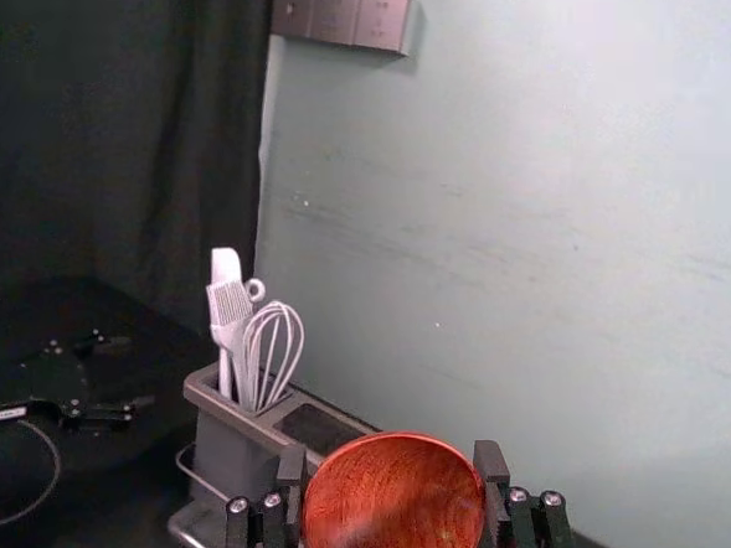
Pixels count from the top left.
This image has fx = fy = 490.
Input: Depth to point (x=685, y=260), please. Answer in millimetres. Just the number.
Output: 691
Input: Depth to the dark curtain located at (x=111, y=132), please. Answer in millimetres. Just the number.
Output: 810
Input: Depth to point (x=123, y=32), please. Answer in millimetres. Just the number.
Output: 761
Input: Depth to point (x=696, y=169), please. Answer in millimetres. Just the number.
Output: 663
